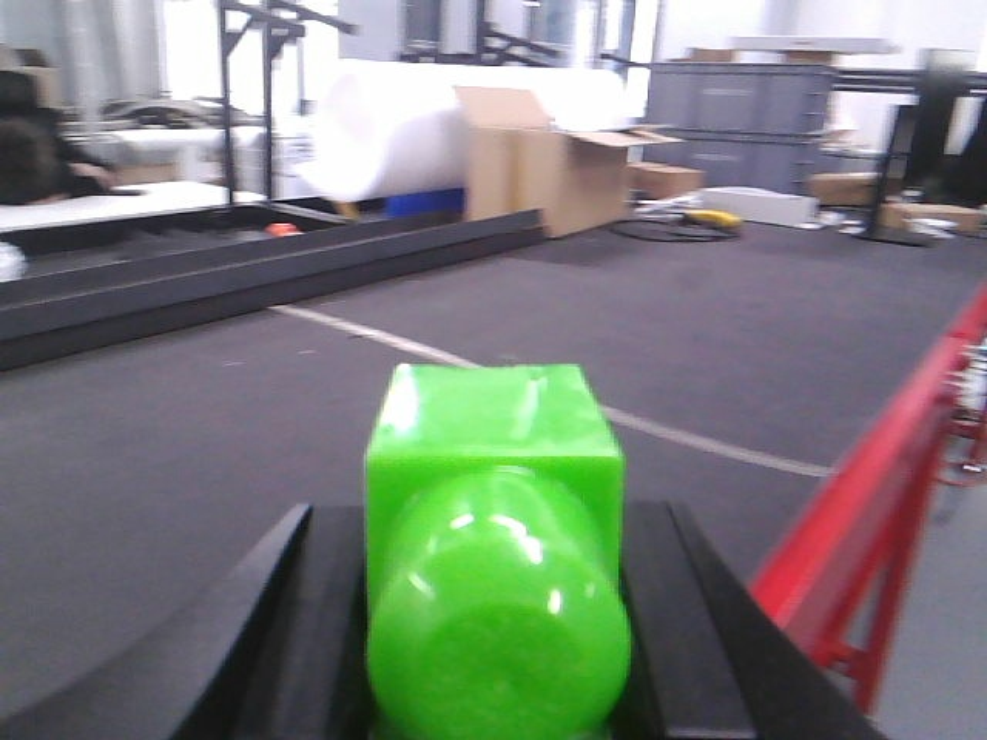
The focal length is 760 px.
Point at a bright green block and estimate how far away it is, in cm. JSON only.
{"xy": [498, 640], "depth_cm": 8.3}
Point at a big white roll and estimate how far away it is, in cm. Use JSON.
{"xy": [389, 124], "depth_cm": 181.7}
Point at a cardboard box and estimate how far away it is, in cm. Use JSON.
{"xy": [529, 165], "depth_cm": 174.6}
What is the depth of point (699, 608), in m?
0.094
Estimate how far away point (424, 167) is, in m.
1.951
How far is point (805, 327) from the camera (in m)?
1.215
